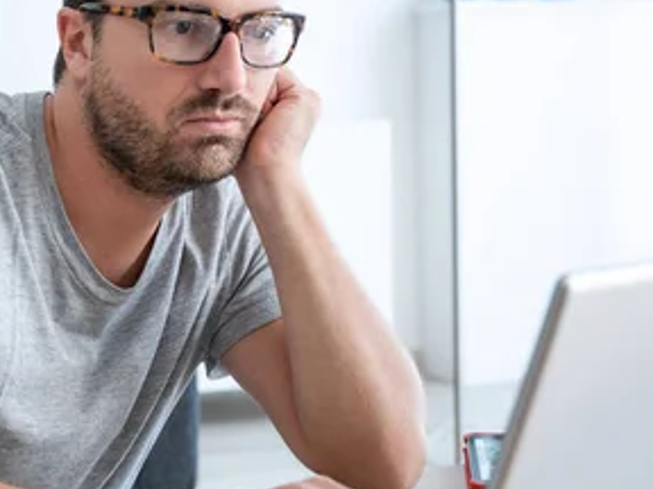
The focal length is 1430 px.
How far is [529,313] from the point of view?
4527mm

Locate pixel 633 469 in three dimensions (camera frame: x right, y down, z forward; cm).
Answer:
(16, 12, 76)

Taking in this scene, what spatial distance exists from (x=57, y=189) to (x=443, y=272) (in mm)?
3145

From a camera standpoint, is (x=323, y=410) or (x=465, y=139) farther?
(x=465, y=139)

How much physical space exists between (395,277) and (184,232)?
121 inches

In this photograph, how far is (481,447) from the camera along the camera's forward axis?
48.1 inches

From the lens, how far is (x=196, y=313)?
4.72 ft

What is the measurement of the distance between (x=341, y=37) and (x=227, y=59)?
3.09 metres

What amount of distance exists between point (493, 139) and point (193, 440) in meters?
1.86

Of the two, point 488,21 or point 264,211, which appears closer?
point 264,211

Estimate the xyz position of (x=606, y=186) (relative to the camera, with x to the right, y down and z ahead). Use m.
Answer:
(0.88, -0.18, 4.59)

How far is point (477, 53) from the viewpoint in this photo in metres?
4.33

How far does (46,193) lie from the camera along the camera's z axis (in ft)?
4.31

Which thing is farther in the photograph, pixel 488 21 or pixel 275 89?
pixel 488 21

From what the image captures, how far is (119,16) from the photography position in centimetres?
129

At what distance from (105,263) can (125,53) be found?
207mm

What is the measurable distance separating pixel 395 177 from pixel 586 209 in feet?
2.04

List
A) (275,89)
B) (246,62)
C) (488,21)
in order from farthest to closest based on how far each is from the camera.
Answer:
(488,21), (275,89), (246,62)

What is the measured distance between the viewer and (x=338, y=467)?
1326mm

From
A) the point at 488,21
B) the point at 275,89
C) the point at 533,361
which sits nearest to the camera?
the point at 533,361

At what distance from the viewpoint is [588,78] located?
4514mm

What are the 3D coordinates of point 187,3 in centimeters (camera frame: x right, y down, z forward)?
(-12, -21, 124)

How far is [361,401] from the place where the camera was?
1323mm
